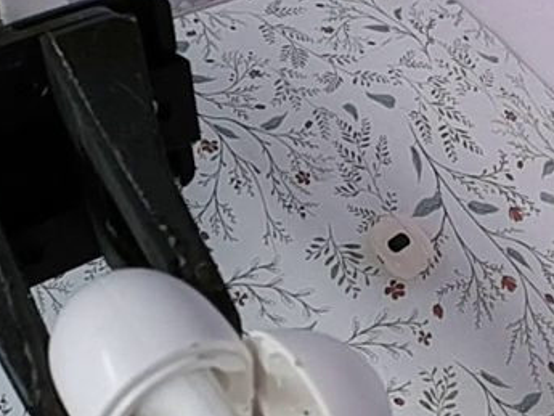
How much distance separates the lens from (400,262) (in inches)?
16.63

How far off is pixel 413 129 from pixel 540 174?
0.452ft

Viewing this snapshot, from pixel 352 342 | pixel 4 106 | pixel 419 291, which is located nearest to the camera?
pixel 4 106

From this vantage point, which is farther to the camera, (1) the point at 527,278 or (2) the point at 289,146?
(2) the point at 289,146

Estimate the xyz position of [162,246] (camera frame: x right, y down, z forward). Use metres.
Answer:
(-0.019, 0.006, 0.088)

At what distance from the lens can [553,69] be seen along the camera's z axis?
571 millimetres

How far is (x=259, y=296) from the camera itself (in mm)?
420

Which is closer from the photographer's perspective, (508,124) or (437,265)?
(437,265)

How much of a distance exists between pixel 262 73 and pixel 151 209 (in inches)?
19.15

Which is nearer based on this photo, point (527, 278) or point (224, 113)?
point (527, 278)

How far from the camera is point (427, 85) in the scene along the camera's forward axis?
22.19 inches

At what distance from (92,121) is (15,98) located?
33 millimetres

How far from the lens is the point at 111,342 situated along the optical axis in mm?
60

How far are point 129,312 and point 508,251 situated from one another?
0.456 meters

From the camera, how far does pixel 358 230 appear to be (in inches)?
18.05

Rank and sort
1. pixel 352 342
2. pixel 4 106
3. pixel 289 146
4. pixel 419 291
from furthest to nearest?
pixel 289 146 > pixel 419 291 > pixel 352 342 > pixel 4 106

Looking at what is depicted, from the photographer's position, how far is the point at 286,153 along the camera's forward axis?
499 millimetres

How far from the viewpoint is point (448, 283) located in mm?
437

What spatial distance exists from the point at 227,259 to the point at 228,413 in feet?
1.233

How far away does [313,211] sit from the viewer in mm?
467

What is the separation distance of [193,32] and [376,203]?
0.285m

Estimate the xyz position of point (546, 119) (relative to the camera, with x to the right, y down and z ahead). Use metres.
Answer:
(0.298, -0.101, 0.554)

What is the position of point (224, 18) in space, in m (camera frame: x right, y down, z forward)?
(-0.057, -0.219, 0.606)
